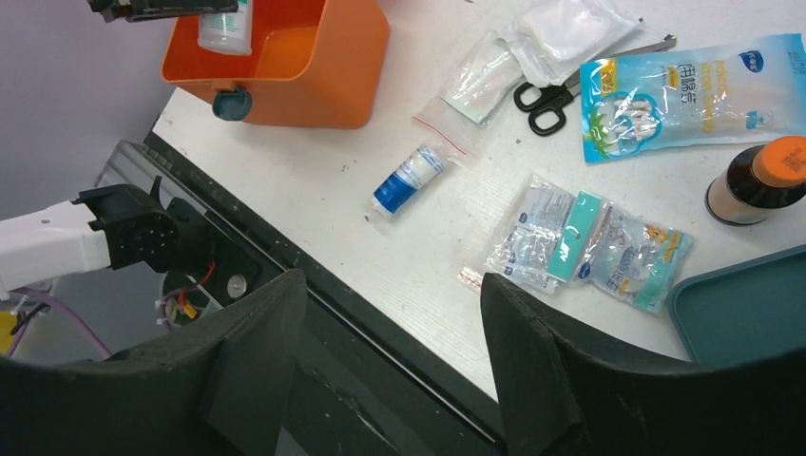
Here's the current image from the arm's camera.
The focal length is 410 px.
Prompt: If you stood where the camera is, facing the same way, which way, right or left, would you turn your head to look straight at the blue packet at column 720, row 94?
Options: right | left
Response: right

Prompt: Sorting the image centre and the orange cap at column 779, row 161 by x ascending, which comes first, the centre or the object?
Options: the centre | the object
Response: the centre

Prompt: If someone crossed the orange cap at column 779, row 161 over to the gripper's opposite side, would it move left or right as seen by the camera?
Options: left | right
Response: left

